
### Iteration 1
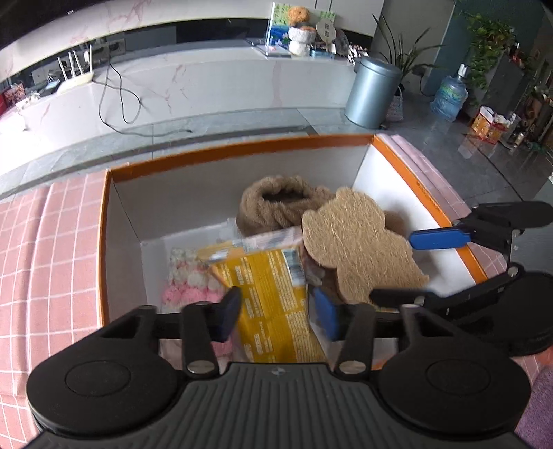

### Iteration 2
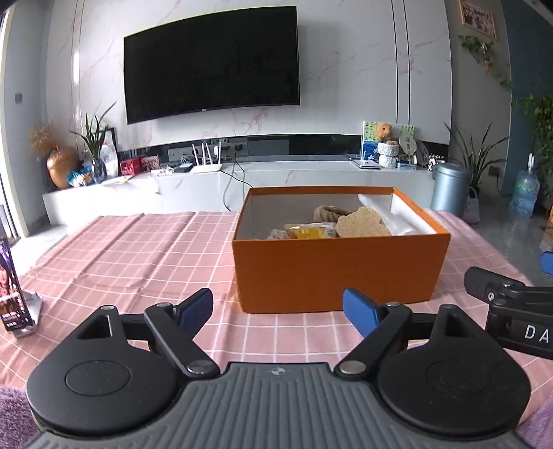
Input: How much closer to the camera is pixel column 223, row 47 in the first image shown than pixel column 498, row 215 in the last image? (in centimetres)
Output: 40.6 cm
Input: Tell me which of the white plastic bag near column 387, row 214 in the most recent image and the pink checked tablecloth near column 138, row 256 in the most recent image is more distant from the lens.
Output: The pink checked tablecloth
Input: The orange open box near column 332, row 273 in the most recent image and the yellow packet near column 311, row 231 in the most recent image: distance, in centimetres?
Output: Roughly 10.7 cm
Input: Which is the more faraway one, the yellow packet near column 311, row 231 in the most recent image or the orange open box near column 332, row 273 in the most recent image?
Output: The yellow packet
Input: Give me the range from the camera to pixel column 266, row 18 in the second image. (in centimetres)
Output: Roughly 118.6 cm
